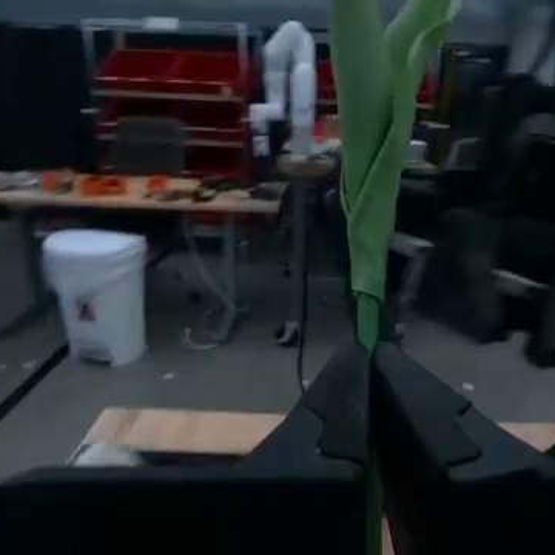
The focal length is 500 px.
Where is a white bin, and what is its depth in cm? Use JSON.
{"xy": [96, 259], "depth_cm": 222.8}
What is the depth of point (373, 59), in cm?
10.6
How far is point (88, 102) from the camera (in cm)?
370.6
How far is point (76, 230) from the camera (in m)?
2.635
